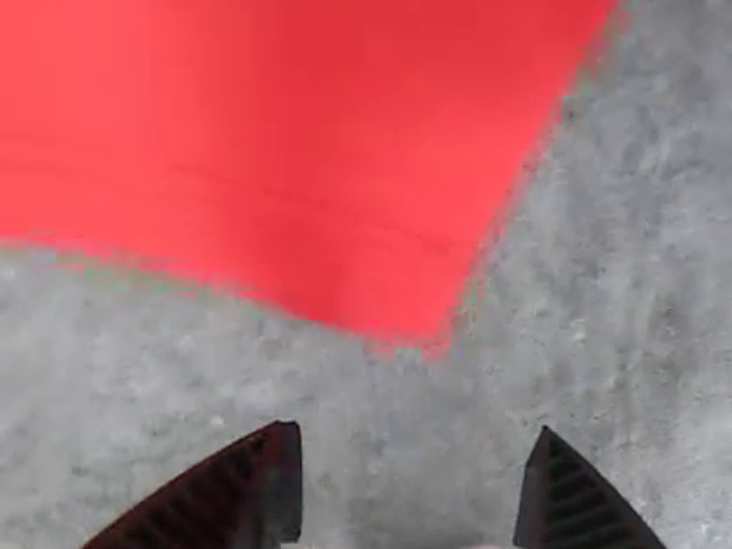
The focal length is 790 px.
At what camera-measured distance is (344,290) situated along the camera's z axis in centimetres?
13.8

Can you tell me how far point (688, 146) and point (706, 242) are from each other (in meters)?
0.022

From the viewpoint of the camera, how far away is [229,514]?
0.349 feet

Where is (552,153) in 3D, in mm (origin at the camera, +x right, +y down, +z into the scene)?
(29, -19, 127)

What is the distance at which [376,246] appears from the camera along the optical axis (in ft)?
0.438

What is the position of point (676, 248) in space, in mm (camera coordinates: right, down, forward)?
(55, -5, 142)

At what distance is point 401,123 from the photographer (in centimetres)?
12.0

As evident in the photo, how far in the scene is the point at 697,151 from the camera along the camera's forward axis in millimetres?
129

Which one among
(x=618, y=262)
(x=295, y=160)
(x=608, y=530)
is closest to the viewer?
(x=608, y=530)

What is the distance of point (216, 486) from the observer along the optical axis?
112 millimetres

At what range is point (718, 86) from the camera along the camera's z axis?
12.2 cm

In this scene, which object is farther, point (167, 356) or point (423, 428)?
point (423, 428)

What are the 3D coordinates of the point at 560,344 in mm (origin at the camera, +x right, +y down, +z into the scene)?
(38, 14, 154)

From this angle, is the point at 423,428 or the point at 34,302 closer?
the point at 34,302

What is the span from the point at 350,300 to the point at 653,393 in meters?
0.072

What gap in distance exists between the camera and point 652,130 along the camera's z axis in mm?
126

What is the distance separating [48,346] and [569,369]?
0.098 meters

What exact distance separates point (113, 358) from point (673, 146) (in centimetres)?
9.9

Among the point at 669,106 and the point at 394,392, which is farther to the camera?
the point at 394,392

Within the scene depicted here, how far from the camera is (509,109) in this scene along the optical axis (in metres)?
0.121

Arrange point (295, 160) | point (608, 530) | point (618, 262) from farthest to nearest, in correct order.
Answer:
point (618, 262), point (295, 160), point (608, 530)

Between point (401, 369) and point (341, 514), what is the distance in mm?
48

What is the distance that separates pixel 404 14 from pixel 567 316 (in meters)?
0.067
